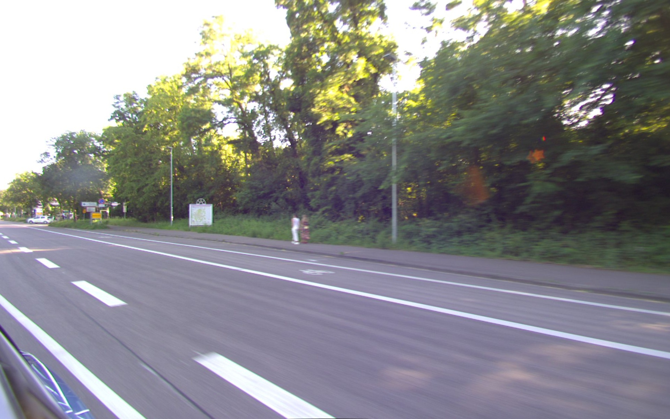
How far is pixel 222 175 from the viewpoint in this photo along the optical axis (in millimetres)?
40332

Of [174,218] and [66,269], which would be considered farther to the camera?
[174,218]

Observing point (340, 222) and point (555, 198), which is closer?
point (555, 198)

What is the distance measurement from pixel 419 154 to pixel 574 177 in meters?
5.92

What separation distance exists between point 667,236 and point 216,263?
1337 centimetres

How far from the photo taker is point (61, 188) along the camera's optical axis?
1632 inches

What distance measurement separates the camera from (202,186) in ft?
140

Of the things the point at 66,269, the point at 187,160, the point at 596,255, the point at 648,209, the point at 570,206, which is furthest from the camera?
the point at 187,160

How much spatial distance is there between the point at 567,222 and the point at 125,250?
59.6ft

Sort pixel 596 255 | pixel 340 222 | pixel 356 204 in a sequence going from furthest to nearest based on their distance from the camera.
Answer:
pixel 340 222 → pixel 356 204 → pixel 596 255

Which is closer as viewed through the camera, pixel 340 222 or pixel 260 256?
pixel 260 256

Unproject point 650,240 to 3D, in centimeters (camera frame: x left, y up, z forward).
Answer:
(-928, -90, 1008)

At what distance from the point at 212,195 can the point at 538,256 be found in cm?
3233

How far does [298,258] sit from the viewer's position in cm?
1319

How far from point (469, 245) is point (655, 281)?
607 cm

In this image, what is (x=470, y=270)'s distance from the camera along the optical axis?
989 cm

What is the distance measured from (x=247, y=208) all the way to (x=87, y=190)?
80.4 feet

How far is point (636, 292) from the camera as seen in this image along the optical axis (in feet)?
23.3

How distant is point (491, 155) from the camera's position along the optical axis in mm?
13963

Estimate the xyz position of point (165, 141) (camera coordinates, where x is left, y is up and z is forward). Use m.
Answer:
(19.14, 7.53, 40.66)

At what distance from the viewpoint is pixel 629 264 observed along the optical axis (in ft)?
33.7

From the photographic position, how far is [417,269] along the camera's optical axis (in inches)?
430

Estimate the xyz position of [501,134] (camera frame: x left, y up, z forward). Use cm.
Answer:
(-564, 235, 1141)
